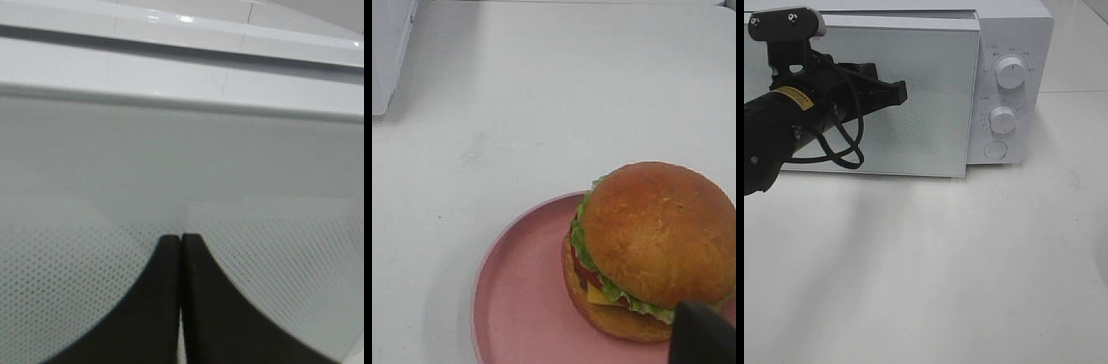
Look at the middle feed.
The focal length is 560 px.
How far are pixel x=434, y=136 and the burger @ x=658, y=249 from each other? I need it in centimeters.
27 cm
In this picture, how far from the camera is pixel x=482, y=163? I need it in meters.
0.49 m
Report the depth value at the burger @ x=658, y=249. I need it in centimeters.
31 cm
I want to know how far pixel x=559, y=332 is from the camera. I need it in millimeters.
367 mm
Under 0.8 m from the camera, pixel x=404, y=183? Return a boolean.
true
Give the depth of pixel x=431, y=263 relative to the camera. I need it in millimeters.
411 mm
